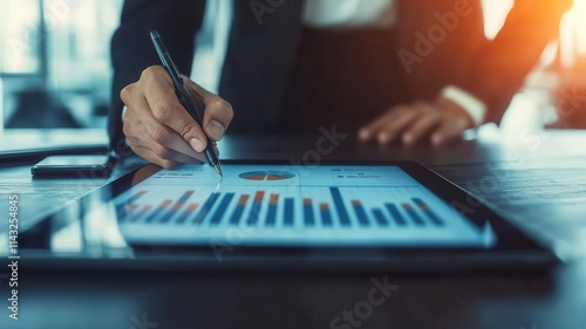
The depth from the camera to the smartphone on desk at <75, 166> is 655 mm.
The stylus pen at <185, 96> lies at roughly 670 mm from the camera.
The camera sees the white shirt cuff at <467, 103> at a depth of 1033 mm.
